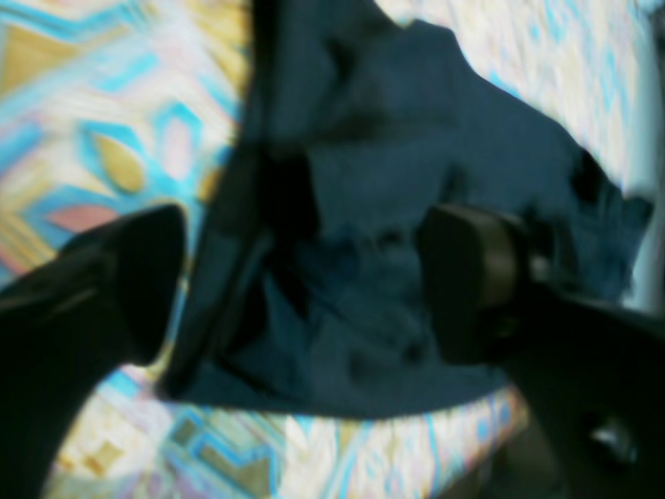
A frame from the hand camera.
Prompt: closer to camera: pixel (591, 50) or pixel (219, 216)?
Response: pixel (219, 216)

Prompt: Give the 3D distance separating pixel (59, 209) and pixel (203, 330). (Unit: inches) Round it. Number only.
Response: 2

Prompt: Distance from camera to pixel (59, 209): does it exceed 2.7 in?
Response: yes

Prompt: the depth at pixel (156, 417) (inches)? Round it. Number only.
Response: 5

